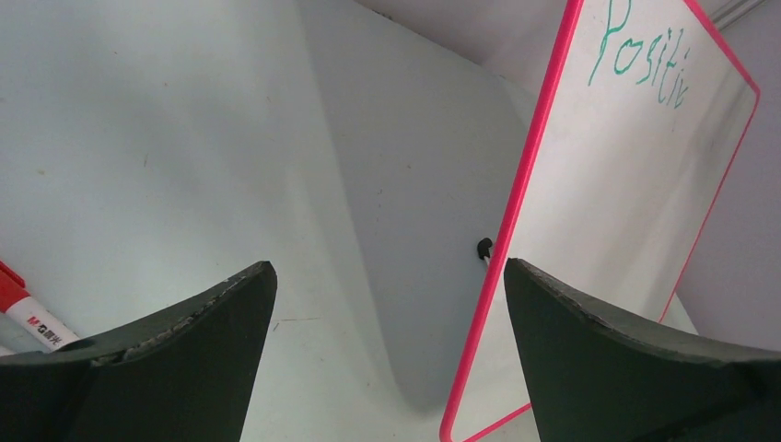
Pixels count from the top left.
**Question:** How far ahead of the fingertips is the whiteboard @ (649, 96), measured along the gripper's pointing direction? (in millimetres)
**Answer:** 141 mm

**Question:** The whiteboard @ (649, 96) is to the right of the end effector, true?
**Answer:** Yes

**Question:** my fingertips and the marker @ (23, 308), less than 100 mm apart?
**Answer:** No

